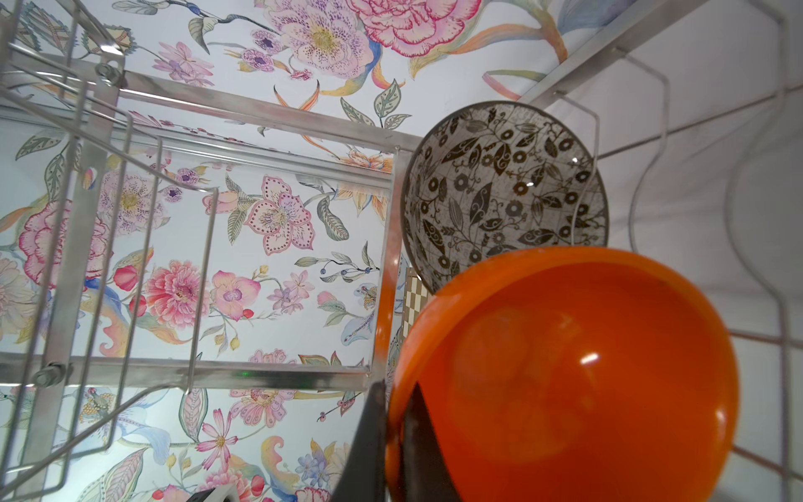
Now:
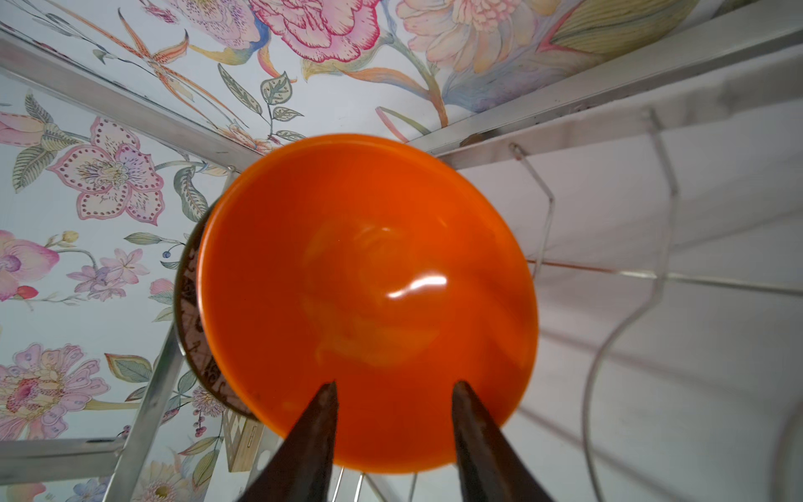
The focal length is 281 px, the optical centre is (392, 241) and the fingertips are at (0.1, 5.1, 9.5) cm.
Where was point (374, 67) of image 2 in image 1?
[479, 33]
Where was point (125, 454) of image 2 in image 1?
[371, 375]
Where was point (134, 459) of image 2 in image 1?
[377, 383]
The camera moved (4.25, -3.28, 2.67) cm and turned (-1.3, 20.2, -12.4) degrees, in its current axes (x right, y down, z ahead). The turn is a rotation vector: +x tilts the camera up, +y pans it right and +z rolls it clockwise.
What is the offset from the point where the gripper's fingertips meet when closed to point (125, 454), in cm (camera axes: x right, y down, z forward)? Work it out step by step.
Match in image 1: (371, 375)
Lens distortion: small
With the camera's turn undone = (371, 375) rotated by (1.3, -20.2, 12.4) degrees = (233, 362)
Shift in x = 233 - 125 = 108 px
Pixels from centre = 233 - 392 = -159 px
Depth = (focal length * move right - pixels from centre * move ahead) / shift = (281 * 4.25 - (-159) * 2.67) / 108 = (1194.25 - (-424.53)) / 108 = 1618.78 / 108 = 15.0 cm
Right of the camera: about -14.3 cm
Down from the camera: about 10.7 cm
From the fingertips = (right, down, depth) - fingertips = (-14.3, 10.7, 15.0) - (0.1, 5.1, 9.5) = (-14.4, 5.6, 5.5) cm
Would closing now pinch that exact spot? no
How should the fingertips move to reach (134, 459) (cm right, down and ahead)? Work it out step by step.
Match in image 1: (377, 383)
Lens distortion: small
With the camera's turn undone = (377, 383) rotated by (1.3, -20.2, 12.4) degrees = (239, 371)
Shift in x = 239 - 134 = 105 px
Pixels from centre = 239 - 392 = -153 px
Depth = (focal length * move right - pixels from centre * move ahead) / shift = (281 * 4.25 - (-153) * 2.67) / 105 = (1194.25 - (-408.51)) / 105 = 1602.76 / 105 = 15.3 cm
Right of the camera: about -14.1 cm
Down from the camera: about 11.2 cm
From the fingertips = (right, down, depth) - fingertips = (-14.1, 11.2, 15.3) - (0.1, 5.1, 9.5) = (-14.2, 6.1, 5.8) cm
Would closing now pinch that exact spot? no
